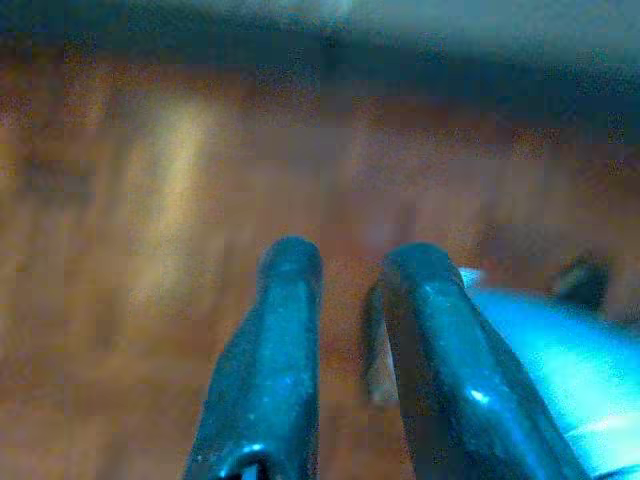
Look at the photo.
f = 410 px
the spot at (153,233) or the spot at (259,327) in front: the spot at (259,327)
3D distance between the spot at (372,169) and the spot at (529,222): 10.1 inches
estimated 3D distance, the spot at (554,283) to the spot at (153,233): 24.3 inches
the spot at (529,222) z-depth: 24.0 inches
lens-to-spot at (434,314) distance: 2.6 inches
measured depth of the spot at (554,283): 24.2 inches
